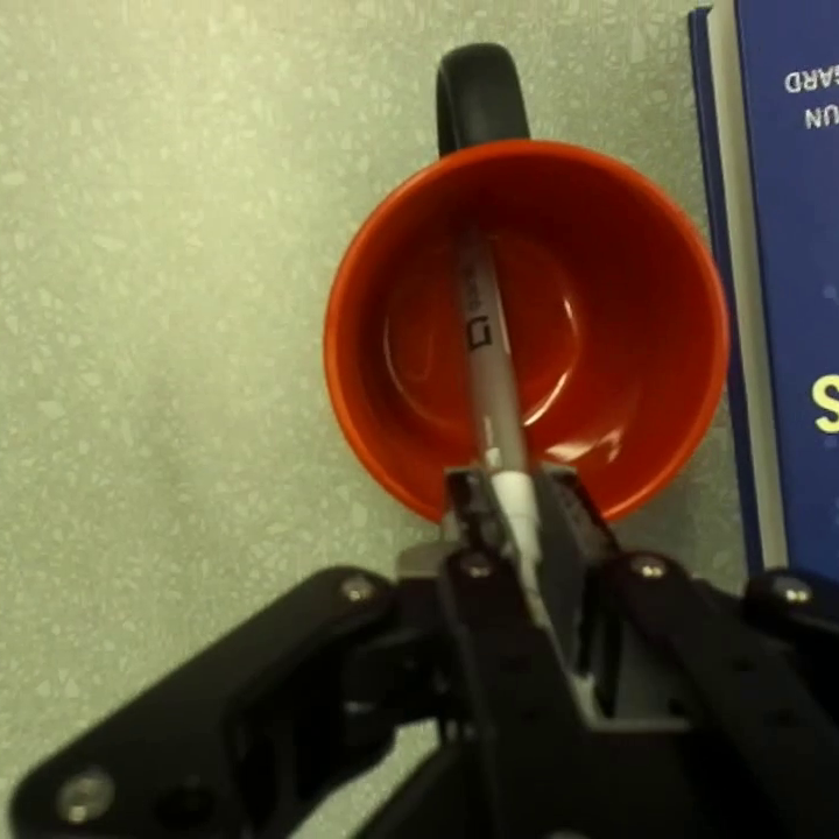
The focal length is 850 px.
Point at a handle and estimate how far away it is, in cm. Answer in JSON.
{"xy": [483, 99], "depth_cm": 20.0}
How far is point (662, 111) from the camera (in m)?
0.26
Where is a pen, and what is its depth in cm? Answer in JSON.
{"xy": [494, 383], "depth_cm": 18.9}
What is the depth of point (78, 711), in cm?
29.2
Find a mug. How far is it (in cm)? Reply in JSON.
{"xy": [651, 302], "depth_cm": 20.5}
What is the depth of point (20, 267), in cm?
27.5
